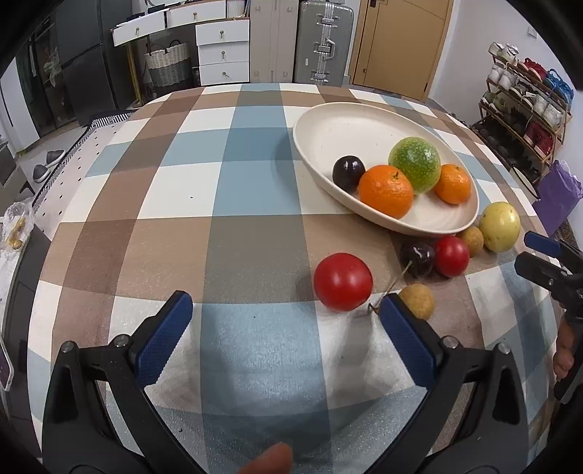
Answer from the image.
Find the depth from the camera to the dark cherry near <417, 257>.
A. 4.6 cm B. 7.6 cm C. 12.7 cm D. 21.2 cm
C
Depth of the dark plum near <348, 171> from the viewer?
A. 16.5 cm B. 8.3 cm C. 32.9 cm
A
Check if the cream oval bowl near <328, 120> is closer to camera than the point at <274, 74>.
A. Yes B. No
A
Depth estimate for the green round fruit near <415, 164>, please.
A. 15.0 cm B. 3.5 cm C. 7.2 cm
A
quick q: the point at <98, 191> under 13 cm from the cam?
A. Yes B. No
B
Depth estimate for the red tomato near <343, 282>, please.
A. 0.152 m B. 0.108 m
B
